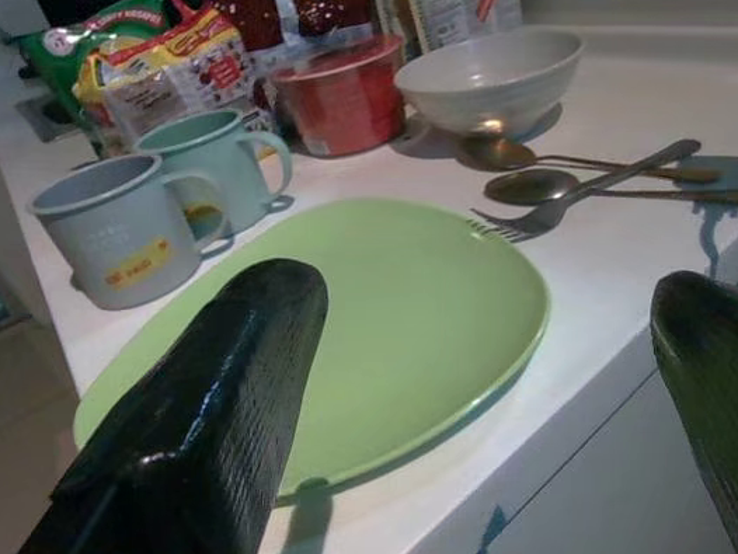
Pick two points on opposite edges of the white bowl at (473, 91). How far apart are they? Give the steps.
True size ≈ 12.5 cm
Endpoints: (413, 104), (574, 70)
Size in the image = √((574 − 413)² + (104 − 70)²) = 165 px
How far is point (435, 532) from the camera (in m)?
0.200
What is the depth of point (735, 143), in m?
0.392
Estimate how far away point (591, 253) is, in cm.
32.0
